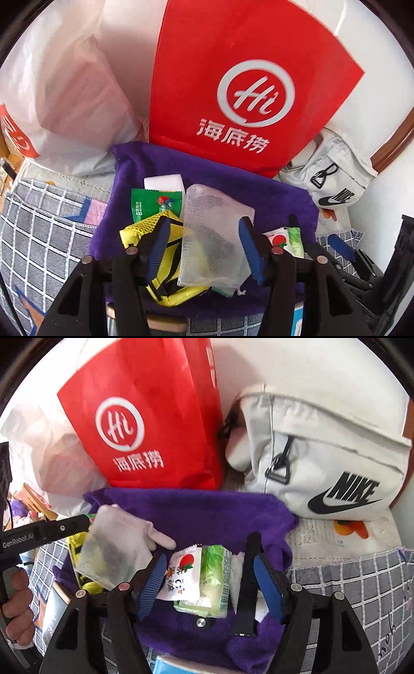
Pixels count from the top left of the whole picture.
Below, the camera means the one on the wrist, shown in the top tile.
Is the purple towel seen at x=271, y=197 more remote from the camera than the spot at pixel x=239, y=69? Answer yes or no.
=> yes
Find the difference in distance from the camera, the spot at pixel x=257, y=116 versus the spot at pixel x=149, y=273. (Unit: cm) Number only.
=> 10.1
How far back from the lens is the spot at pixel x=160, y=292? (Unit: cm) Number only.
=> 12.8
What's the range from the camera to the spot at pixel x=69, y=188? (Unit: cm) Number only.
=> 17.4
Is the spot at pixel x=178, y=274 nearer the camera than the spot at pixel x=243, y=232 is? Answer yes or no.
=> no
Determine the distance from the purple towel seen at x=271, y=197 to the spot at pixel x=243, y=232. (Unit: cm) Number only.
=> 18.9
